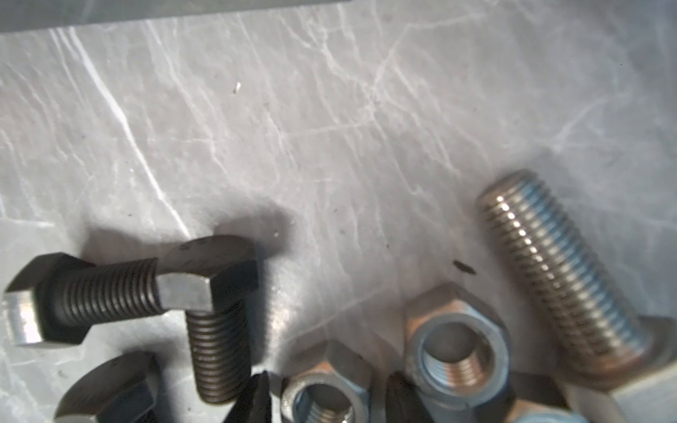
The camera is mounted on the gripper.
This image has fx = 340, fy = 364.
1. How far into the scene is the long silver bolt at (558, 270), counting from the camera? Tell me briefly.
About 7.4 cm.
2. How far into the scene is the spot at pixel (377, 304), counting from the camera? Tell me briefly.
About 9.7 cm.
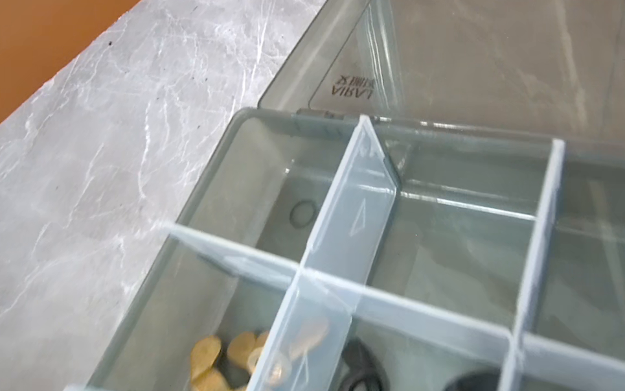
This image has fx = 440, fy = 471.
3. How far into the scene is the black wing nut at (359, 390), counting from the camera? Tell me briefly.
About 17.1 cm.
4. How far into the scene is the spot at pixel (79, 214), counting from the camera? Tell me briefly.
About 31.8 cm.
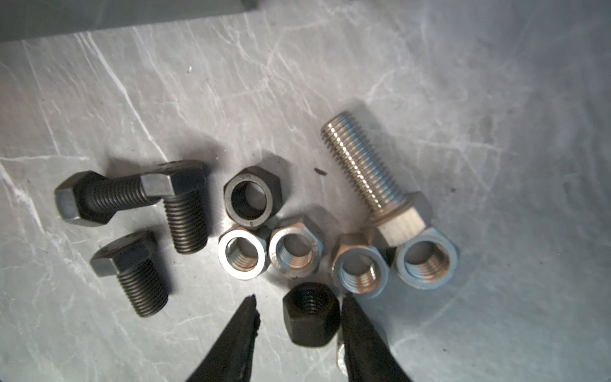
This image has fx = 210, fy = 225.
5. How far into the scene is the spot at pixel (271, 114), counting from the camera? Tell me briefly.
About 9.9 cm.
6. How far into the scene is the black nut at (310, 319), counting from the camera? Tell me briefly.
About 8.7 cm.
